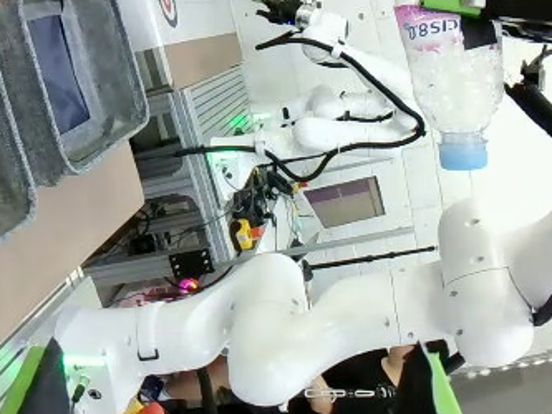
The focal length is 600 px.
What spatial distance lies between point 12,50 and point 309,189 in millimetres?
2211

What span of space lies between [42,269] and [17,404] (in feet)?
2.03

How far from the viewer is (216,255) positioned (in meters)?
2.01

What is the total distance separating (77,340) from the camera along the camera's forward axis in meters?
0.89

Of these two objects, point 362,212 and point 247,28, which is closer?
point 362,212

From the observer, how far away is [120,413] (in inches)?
37.01

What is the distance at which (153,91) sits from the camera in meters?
1.84

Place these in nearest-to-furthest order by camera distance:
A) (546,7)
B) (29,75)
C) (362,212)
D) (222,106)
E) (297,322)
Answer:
1. (546,7)
2. (29,75)
3. (297,322)
4. (222,106)
5. (362,212)

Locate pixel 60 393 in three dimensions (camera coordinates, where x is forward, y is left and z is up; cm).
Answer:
(12.9, 4.9, -4.4)

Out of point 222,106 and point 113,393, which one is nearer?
point 113,393

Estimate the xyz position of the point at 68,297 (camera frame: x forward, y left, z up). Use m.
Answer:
(0.967, 0.347, -0.153)

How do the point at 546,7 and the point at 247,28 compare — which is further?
the point at 247,28

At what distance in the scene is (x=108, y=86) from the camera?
86.9 cm

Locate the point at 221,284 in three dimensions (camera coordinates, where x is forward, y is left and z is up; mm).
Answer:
(907, 82, -117)

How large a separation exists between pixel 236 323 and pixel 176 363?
118 mm

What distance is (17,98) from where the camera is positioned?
595 millimetres

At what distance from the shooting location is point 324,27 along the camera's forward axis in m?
1.97

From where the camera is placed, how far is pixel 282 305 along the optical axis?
851mm

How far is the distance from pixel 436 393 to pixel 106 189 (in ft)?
2.71

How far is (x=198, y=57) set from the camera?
6.934ft

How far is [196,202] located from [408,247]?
5.617 ft

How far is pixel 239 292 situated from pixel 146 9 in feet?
3.77

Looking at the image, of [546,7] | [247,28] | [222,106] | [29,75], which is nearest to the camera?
[546,7]
